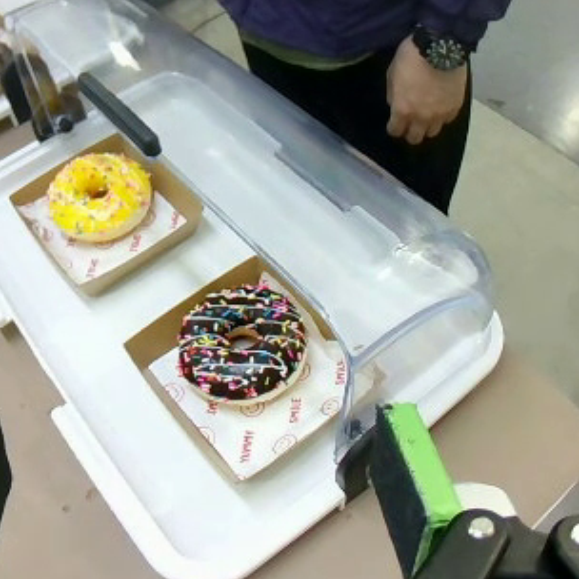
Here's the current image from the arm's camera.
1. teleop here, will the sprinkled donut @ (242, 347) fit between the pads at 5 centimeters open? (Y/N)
N
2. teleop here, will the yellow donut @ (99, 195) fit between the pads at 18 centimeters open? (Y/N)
Y
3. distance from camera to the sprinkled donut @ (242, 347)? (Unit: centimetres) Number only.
48.4
